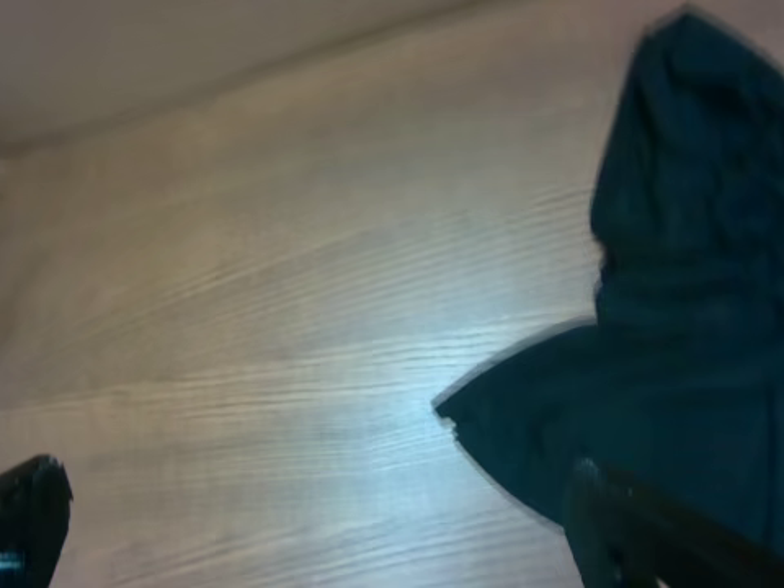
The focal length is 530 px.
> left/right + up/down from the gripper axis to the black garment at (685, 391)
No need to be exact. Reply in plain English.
Aligning the claw with the black garment at (685, 391) in the end effector's frame takes 30 centimetres to the right and 18 centimetres down.
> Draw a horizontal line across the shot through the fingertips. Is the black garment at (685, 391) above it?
Yes.
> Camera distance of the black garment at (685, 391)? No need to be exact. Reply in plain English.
The black garment at (685, 391) appears at a camera distance of 42 centimetres.
